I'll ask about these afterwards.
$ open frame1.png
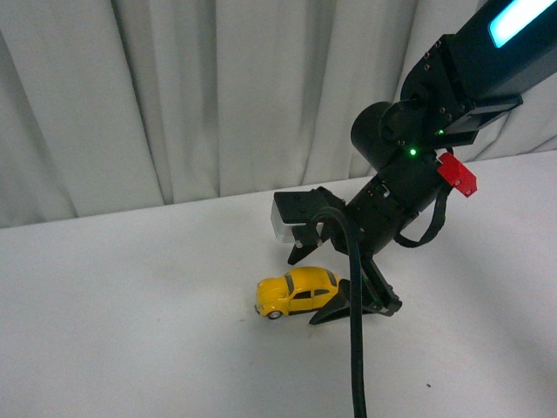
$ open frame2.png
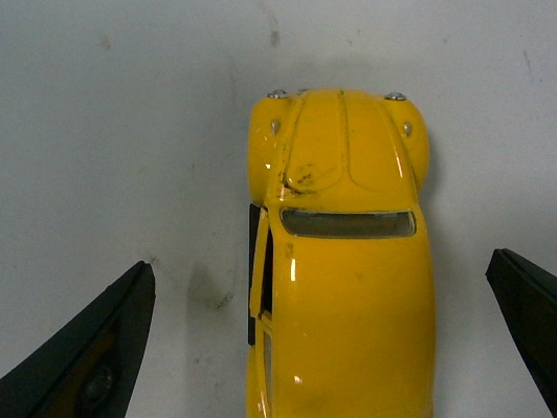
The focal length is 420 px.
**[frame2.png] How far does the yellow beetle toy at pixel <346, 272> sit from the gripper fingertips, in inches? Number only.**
0.6

